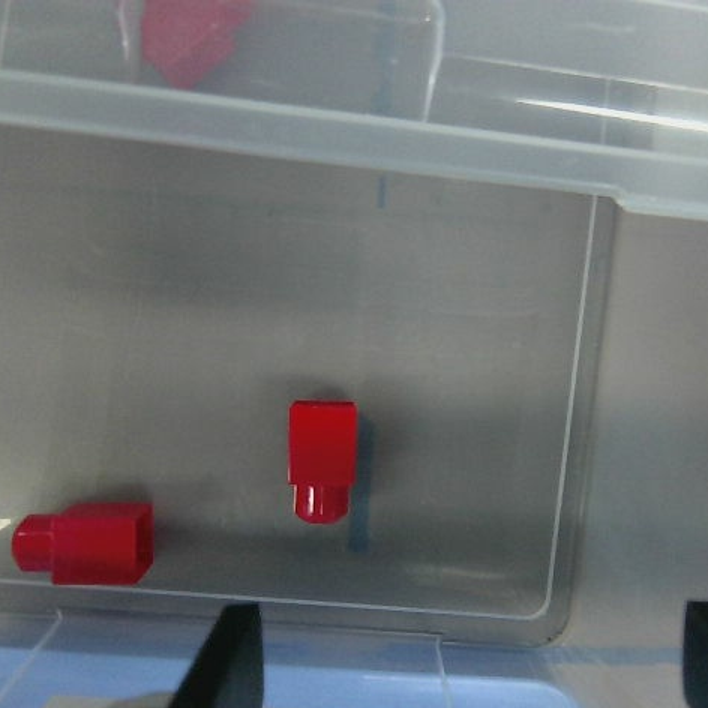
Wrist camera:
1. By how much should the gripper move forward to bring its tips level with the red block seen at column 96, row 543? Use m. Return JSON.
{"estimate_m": 0.170}
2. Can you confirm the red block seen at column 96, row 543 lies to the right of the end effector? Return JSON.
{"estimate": false}
